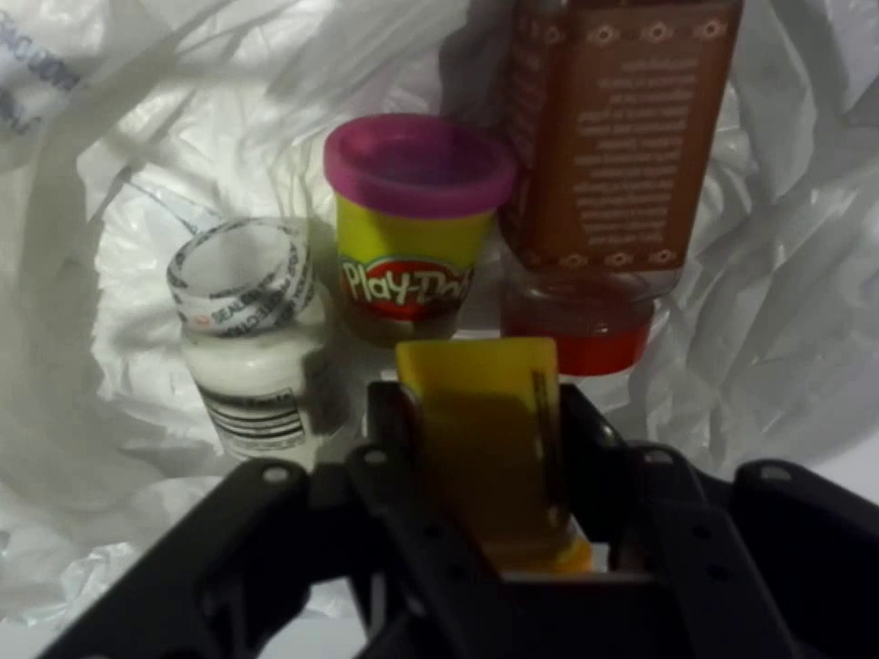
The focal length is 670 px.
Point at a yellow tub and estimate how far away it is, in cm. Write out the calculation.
Location: (487, 440)
Endpoints: (428, 468), (559, 446)
Size in the image = sqrt((559 - 428)**2 + (468 - 446)**2) = 133 px
Real size ~ 2.9 cm
Depth = focal length * real size / size in the image = 670 * 2.9 / 133 = 14.6 cm
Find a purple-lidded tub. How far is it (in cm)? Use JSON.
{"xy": [419, 173], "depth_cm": 16.8}
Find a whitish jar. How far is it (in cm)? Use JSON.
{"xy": [255, 367], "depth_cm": 17.7}
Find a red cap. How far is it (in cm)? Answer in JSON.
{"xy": [598, 351], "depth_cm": 19.5}
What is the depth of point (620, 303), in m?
0.187
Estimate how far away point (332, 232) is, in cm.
20.8
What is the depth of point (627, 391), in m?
0.240
